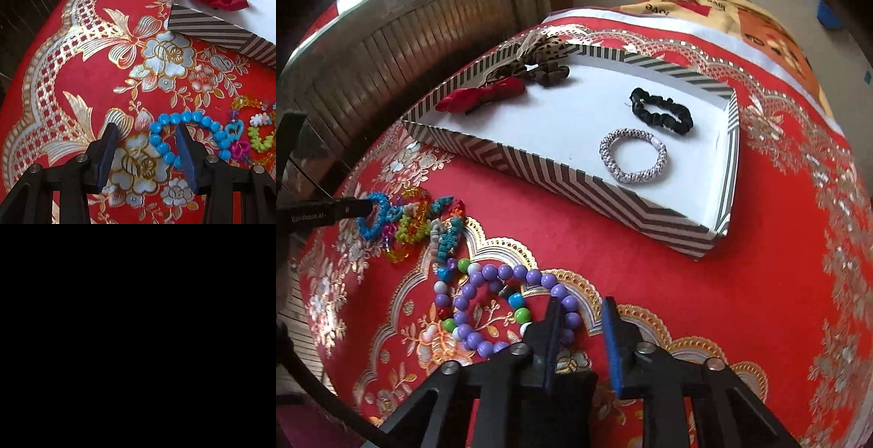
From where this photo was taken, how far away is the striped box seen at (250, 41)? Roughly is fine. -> 11 centimetres.
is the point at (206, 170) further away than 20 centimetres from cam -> No.
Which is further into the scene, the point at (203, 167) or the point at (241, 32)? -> The point at (241, 32).
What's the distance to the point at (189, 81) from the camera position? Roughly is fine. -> 14 centimetres.
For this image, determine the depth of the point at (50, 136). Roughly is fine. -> 13 centimetres.
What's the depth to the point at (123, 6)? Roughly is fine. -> 15 centimetres.
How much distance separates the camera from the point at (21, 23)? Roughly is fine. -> 22 centimetres.
